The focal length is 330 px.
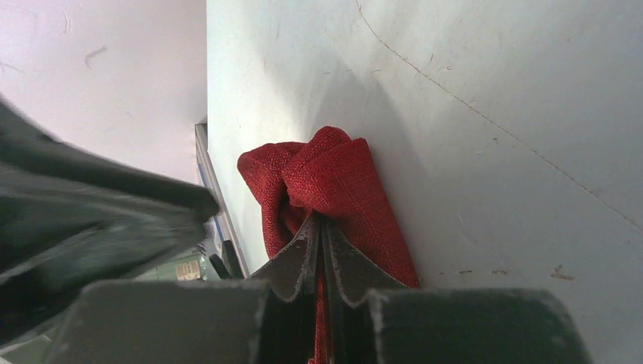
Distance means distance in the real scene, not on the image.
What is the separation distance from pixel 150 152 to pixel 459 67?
557mm

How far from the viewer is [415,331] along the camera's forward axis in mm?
30

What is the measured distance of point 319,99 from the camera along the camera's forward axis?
155mm

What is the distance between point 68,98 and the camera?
1.375 feet

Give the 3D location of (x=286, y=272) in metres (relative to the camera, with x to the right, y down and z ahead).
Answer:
(-0.009, 0.023, 0.082)

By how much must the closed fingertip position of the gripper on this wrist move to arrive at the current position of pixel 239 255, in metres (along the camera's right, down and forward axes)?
(-0.098, 0.070, 0.235)

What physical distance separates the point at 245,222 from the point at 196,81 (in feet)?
0.85

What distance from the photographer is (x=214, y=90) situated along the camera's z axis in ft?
1.18

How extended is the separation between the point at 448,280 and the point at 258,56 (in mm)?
183

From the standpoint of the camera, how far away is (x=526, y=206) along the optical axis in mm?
76

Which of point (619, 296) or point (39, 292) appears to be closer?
point (619, 296)

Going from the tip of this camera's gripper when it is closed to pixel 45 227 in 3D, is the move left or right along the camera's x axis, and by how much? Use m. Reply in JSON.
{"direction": "left", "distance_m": 0.100}

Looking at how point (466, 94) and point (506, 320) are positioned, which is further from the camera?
point (466, 94)

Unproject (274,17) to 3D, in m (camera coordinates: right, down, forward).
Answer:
(-0.029, -0.094, 0.185)

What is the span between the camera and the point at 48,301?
124 mm

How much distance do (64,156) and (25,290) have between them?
55 millimetres

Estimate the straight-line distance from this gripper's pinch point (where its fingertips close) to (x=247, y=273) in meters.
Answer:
0.25

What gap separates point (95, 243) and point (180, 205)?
3.3 cm

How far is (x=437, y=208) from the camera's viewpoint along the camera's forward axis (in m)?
0.10

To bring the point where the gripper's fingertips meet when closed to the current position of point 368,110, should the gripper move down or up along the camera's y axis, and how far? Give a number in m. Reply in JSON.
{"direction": "up", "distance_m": 0.044}

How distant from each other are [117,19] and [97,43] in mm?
40

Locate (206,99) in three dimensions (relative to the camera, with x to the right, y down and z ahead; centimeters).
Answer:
(-18.3, -12.8, 50.8)

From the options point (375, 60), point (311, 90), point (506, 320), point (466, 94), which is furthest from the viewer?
point (311, 90)

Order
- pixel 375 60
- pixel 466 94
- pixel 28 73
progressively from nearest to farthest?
pixel 466 94, pixel 375 60, pixel 28 73

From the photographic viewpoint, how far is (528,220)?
7.6 centimetres

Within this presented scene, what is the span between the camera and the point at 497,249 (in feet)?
0.28

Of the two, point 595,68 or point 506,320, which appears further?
point 595,68
